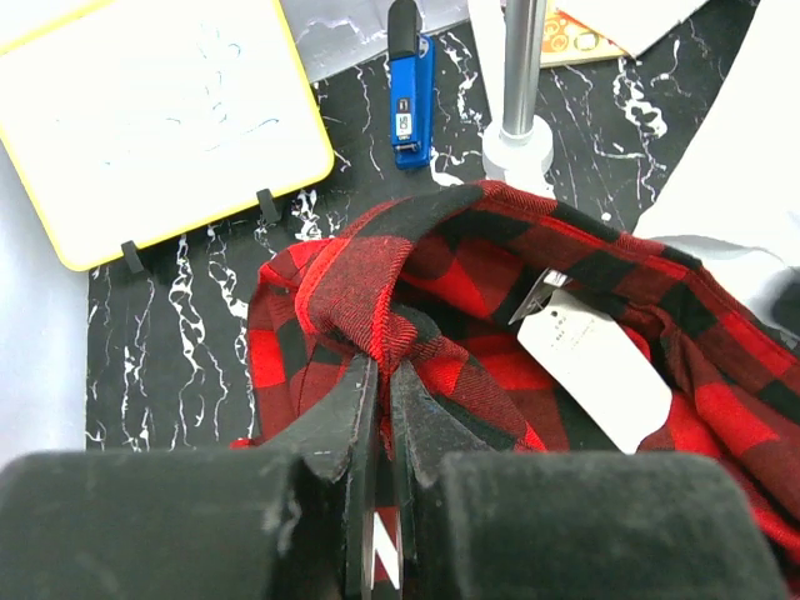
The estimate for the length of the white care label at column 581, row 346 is 88 millimetres.
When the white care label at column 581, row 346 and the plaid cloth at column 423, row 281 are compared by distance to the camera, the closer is the plaid cloth.
